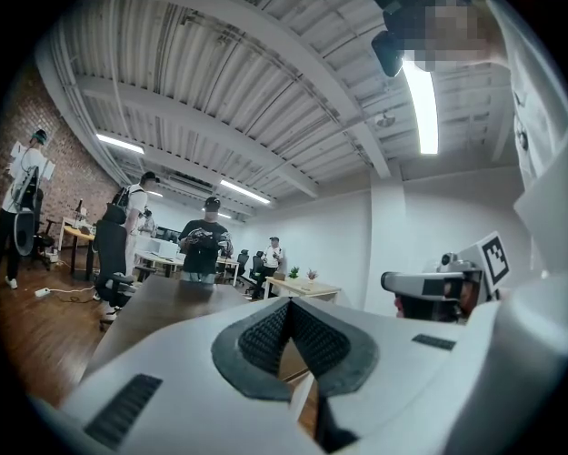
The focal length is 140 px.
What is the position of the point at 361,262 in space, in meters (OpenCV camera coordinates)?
(1.324, 0.604, 2.120)

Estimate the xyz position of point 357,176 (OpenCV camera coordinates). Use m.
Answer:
(1.492, -1.051, 2.481)

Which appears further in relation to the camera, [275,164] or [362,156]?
[275,164]

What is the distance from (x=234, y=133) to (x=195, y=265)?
2.04 m

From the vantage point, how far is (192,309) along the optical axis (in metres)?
0.63

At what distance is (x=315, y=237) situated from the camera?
3012mm

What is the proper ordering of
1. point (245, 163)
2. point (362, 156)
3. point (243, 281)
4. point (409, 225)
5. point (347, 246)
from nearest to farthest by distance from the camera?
point (409, 225) < point (362, 156) < point (347, 246) < point (245, 163) < point (243, 281)

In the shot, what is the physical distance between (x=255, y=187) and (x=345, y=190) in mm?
2509

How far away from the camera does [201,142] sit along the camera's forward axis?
2.28 meters

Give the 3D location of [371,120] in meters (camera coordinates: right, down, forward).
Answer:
(1.159, -1.442, 1.362)

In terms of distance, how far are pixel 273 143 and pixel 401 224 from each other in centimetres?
242.3

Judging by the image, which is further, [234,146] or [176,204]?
[176,204]

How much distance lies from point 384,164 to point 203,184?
192.00 inches

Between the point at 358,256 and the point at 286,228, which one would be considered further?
the point at 286,228

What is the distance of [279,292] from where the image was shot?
11.388 feet

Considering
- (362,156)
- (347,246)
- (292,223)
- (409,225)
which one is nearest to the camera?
(409,225)

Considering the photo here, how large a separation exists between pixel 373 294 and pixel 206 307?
205.1 centimetres

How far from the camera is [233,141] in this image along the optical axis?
1.90m

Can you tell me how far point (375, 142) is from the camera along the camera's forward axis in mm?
1335

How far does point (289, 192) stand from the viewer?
12.691 feet

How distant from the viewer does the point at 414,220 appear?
5.208 feet

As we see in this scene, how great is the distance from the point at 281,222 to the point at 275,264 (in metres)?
1.31

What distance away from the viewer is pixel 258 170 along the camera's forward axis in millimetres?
3046
